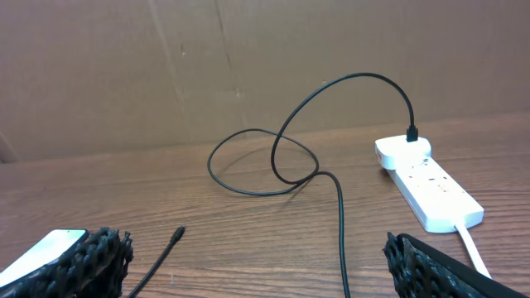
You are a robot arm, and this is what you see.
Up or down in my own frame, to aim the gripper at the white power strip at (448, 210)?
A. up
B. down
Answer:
B.
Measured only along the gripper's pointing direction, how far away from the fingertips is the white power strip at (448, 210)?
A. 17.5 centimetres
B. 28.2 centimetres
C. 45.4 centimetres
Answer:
A.
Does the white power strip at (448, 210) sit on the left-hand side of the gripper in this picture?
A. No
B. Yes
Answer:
A.
